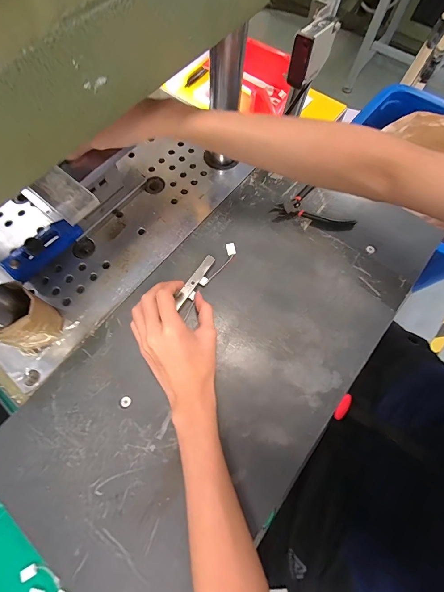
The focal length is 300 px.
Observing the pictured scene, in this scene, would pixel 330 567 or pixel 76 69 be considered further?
pixel 330 567

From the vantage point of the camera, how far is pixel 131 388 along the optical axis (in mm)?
386

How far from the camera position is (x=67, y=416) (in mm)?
372

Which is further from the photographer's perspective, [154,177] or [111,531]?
[154,177]

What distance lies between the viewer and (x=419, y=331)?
1550mm

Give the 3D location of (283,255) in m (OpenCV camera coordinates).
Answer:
(0.092, -0.062, 0.458)

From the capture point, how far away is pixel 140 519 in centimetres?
34.5

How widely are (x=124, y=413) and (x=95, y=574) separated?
0.153m

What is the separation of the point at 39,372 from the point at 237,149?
1.240ft

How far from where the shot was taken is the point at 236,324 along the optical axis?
41.9cm

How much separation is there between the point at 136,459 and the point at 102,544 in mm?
85

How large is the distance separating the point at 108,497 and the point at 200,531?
4.54 inches

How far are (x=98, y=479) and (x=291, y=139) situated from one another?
439 mm

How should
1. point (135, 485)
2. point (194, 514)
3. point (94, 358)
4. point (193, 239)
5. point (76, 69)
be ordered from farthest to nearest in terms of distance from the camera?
point (193, 239) → point (94, 358) → point (135, 485) → point (194, 514) → point (76, 69)

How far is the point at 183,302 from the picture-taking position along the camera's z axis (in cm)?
41.5

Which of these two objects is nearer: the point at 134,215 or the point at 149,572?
the point at 149,572

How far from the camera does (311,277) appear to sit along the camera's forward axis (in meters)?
0.453

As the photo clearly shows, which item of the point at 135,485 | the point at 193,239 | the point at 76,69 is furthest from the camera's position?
the point at 193,239

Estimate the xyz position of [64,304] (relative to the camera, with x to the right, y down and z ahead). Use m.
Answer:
(-0.223, 0.012, 0.414)

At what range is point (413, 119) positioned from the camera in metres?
0.784

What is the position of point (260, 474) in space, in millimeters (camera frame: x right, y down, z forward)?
(43, 205, 369)

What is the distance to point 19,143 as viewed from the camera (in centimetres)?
18.4

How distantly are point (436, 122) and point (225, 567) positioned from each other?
3.339 feet
